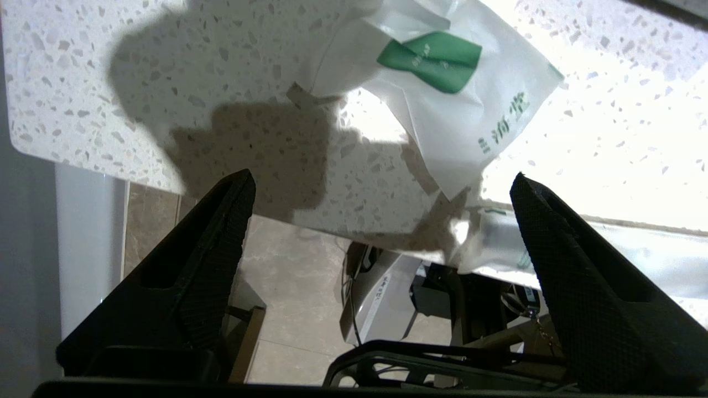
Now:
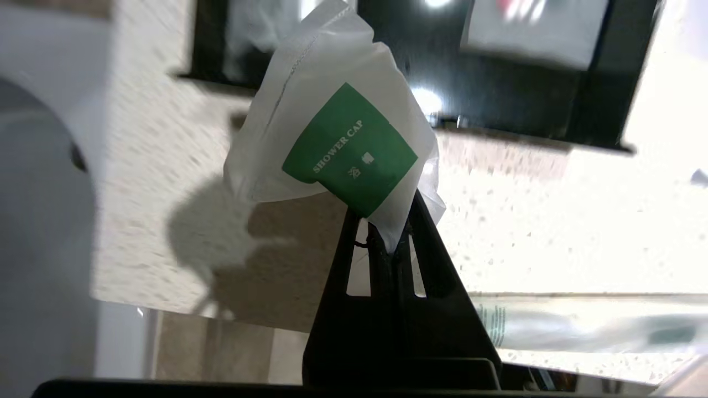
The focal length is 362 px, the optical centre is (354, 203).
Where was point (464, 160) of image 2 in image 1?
[573, 19]
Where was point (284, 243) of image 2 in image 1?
[289, 107]
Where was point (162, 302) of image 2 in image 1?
[113, 166]
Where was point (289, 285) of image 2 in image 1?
[290, 166]
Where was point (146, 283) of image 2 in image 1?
[89, 138]
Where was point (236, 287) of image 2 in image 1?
[217, 160]
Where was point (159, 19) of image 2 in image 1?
out of view
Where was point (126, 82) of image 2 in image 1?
out of view
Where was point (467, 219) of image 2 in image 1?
[549, 111]
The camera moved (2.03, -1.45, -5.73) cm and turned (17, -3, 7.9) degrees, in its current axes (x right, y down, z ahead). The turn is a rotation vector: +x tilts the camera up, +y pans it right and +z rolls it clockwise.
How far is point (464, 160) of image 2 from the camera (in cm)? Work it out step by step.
In image 1: (573, 19)
Lens distortion: small
Corrected for the turn = (573, 19) rotated by (-17, 3, -7.9) degrees = (556, 110)
Parallax in x = 556 - 464 = 92 px
Pixels from centre = 556 - 354 = 202 px
Depth = (focal length * move right - pixels from centre * move ahead) / parallax = (362 * 2.03 - 202 * (-5.73)) / 92 = (734.86 - (-1157.46)) / 92 = 1892.32 / 92 = 20.6 cm
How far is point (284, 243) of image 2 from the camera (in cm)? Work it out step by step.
In image 1: (289, 107)
Lens distortion: small
Corrected for the turn = (289, 107) rotated by (-17, 3, -7.9) degrees = (305, 225)
Parallax in x = 305 - 284 = 21 px
Pixels from centre = 305 - 354 = -49 px
Depth = (focal length * move right - pixels from centre * move ahead) / parallax = (362 * 2.03 - (-49) * (-5.73)) / 21 = (734.86 - 280.77) / 21 = 454.09 / 21 = 21.6 cm
